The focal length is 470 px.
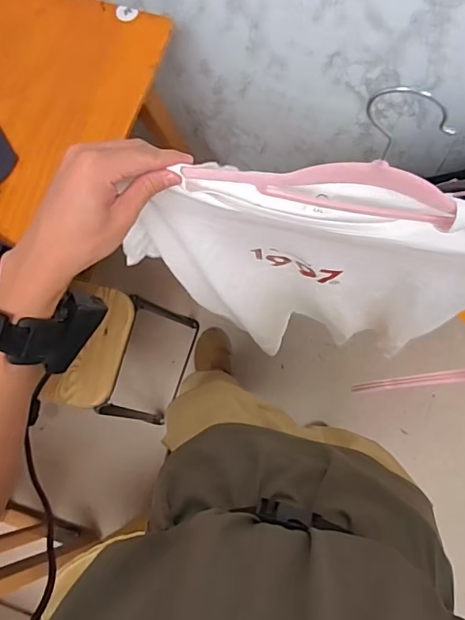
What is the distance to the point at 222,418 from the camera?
0.612 m

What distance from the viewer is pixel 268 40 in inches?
35.48

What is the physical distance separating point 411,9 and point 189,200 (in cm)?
59.4

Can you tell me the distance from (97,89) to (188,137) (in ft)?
1.692

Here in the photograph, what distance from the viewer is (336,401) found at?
4.590 feet

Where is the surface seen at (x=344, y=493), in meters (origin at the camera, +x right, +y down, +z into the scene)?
(0.114, 0.182, 0.446)

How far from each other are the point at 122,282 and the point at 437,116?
89.9 centimetres

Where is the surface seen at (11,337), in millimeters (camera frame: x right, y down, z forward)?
(-149, 21, 344)

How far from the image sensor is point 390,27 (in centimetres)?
76.8

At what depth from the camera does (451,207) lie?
315 mm

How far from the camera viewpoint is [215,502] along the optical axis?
1.442ft

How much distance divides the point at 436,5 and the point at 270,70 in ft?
1.156

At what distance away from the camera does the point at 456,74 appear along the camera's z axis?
0.845 meters

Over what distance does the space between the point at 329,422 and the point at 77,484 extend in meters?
0.758

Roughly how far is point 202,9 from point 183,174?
703 mm

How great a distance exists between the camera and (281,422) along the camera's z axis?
0.653 m

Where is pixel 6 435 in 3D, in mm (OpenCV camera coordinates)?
(-166, 97, 373)

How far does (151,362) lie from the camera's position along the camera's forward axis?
1411 mm
